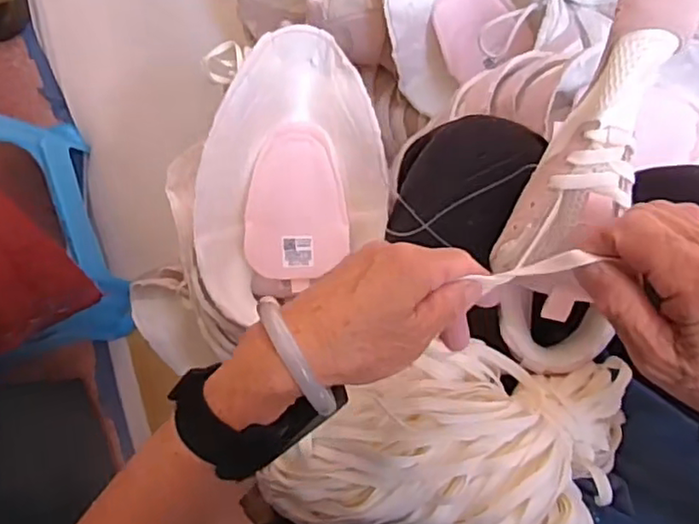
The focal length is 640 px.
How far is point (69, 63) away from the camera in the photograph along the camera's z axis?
918 millimetres

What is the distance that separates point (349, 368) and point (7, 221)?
465 mm

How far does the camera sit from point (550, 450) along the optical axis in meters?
0.387

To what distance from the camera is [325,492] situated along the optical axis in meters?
0.424

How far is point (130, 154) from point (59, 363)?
0.971 feet

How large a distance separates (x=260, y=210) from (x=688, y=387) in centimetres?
34.2

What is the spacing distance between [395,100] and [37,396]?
60.1cm

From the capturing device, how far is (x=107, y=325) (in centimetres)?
85.0

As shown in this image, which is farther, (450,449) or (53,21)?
(53,21)

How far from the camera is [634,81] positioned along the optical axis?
0.353 m

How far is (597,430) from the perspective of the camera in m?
0.409

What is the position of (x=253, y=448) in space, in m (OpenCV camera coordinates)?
(-0.049, 0.096, 0.327)

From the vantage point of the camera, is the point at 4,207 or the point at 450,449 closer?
the point at 450,449

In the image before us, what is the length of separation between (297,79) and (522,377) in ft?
0.948

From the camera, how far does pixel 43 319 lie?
60.8 cm

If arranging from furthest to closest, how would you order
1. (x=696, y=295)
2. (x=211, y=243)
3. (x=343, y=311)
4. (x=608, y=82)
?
(x=211, y=243), (x=608, y=82), (x=343, y=311), (x=696, y=295)

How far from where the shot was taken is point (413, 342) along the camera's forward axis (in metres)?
0.320

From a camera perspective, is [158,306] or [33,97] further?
[33,97]

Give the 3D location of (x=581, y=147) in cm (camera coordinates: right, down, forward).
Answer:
(13.4, -6.6, 36.9)

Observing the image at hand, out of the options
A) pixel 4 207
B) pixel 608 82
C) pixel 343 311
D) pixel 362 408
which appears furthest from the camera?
pixel 4 207

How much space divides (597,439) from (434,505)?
0.382ft

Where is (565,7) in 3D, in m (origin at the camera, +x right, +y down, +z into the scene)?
(0.210, -0.248, 0.625)

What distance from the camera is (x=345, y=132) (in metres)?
0.515
